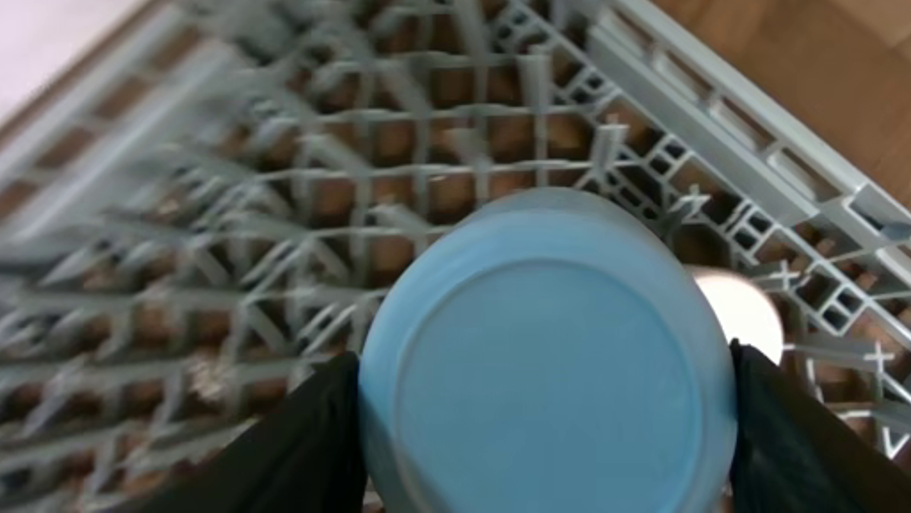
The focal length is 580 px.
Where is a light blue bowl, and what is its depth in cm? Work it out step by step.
Pixel: (548, 398)
Opposite edges: (365, 350), (726, 350)
Size in pixels = 726 − 365 = 361 px
Actual size ≈ 5.4 cm
Distance = focal length × actual size ÷ size in pixels = 580 × 5.4 ÷ 361 = 8.7 cm
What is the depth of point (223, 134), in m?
0.362
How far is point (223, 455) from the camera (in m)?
0.065
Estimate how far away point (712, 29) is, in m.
0.387
